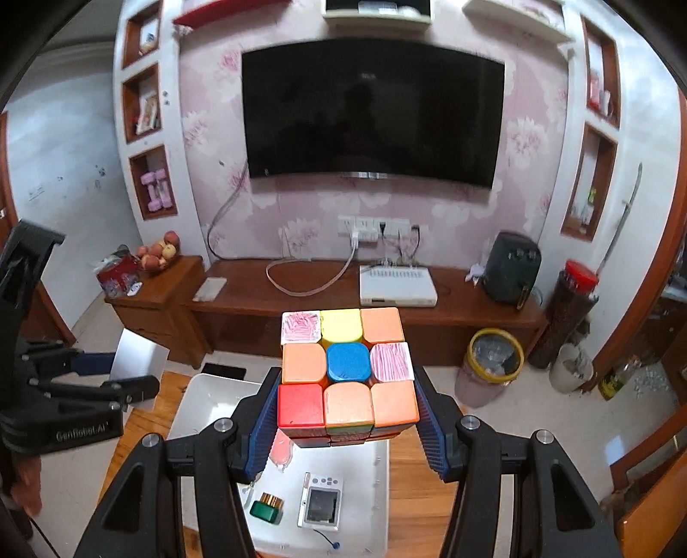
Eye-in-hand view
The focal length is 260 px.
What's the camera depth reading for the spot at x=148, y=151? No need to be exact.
858 millimeters.

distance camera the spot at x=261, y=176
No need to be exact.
1012 millimeters.

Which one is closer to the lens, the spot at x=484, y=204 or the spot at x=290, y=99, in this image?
The spot at x=290, y=99.

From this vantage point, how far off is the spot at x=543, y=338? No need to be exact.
1089 millimeters.

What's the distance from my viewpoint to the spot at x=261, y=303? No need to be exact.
1074 millimeters.

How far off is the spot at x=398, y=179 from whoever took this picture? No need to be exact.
1040 millimeters.

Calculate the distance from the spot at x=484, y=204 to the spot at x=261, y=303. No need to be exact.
1104 millimeters.

